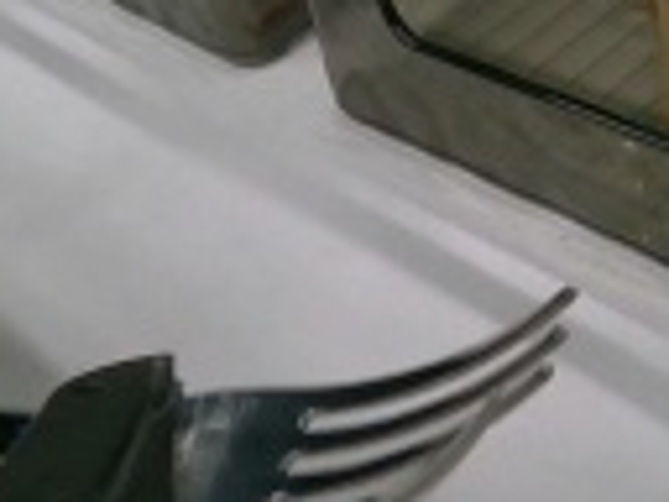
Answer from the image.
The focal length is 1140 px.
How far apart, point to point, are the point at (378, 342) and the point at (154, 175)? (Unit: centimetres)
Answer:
~8.8 centimetres
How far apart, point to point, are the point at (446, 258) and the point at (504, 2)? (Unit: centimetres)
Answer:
~9.1 centimetres
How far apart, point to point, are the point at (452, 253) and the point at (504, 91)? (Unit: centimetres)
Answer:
~3.5 centimetres
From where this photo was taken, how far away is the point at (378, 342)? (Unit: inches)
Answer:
8.8 inches or so.
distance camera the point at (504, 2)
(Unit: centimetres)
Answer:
About 29.7 centimetres.
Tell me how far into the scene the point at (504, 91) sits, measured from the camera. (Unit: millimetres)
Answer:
Maybe 223 millimetres.
